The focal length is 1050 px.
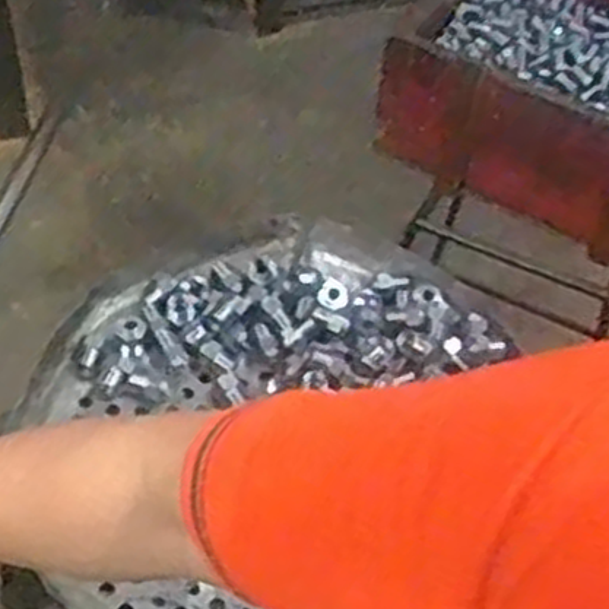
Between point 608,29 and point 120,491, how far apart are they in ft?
2.809

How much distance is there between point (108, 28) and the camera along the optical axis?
7.316ft

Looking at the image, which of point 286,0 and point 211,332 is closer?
point 211,332

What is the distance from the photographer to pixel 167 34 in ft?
7.190

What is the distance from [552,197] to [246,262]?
0.409 m

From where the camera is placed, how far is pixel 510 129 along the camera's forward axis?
3.471 ft

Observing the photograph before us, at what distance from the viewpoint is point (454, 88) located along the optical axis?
1041 millimetres

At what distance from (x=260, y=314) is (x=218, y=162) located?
1.417 meters

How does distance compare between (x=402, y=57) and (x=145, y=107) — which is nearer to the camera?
(x=402, y=57)

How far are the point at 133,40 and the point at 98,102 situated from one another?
0.523 ft

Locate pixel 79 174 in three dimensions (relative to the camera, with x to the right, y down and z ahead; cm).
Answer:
(-40.3, -23.3, 187.9)

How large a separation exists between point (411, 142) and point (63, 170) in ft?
3.012

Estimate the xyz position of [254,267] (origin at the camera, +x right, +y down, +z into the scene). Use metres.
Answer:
(-0.041, -0.030, 0.860)

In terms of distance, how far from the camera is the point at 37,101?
1.908m

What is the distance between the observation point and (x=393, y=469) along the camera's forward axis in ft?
1.137

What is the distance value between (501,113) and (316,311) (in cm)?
34.5

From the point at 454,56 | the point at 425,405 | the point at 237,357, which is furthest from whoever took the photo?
the point at 454,56

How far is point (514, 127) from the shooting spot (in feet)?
3.457

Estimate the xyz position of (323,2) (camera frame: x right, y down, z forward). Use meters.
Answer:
(0.046, -0.728, 2.522)

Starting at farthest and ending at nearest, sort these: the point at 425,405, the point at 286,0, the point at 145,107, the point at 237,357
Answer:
1. the point at 286,0
2. the point at 145,107
3. the point at 237,357
4. the point at 425,405

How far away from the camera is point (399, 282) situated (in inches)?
33.96

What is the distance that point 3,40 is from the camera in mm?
1804

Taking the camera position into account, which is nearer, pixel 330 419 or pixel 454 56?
pixel 330 419
